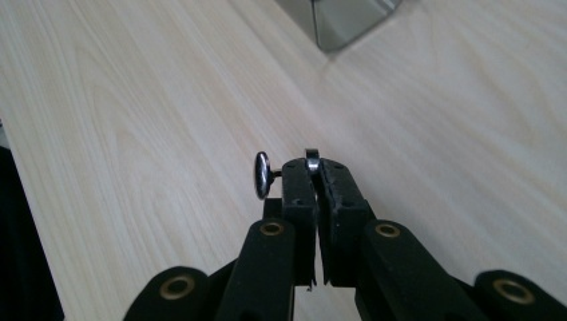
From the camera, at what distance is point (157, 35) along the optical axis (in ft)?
0.648

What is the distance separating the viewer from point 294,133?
0.519 feet

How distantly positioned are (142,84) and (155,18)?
0.175 ft

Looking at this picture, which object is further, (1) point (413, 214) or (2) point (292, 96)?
(2) point (292, 96)

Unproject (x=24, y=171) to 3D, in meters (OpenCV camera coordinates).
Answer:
(-0.164, 0.007, 0.184)

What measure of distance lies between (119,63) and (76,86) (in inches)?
1.33

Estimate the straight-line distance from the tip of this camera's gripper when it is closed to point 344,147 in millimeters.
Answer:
47

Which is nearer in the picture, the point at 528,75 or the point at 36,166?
the point at 528,75

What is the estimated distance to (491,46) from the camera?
0.153 m

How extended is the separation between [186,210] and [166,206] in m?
0.012

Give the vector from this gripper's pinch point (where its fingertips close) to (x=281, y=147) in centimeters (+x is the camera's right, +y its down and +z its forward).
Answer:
(-1.0, -1.3, 4.5)

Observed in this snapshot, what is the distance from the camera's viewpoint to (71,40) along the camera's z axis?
0.211m

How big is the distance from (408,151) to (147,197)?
0.142 m

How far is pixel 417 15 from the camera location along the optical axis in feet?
0.546

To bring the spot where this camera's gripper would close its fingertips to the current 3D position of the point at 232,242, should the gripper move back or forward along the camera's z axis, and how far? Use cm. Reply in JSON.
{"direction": "forward", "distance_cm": 3.4}

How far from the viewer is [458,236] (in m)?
0.130

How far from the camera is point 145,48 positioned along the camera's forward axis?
0.643 feet

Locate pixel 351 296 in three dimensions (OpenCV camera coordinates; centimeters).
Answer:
(3.0, 6.1, 12.9)

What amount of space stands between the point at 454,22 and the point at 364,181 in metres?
0.105

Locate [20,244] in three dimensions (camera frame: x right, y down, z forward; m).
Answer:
(-0.222, 0.071, 0.245)

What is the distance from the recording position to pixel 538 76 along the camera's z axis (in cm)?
14.4

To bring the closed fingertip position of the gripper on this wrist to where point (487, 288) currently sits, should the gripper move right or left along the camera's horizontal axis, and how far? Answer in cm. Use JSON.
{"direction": "right", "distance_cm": 2.9}

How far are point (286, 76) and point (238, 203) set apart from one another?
78 millimetres

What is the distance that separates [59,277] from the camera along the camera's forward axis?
0.157m

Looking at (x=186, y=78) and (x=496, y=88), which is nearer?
(x=496, y=88)
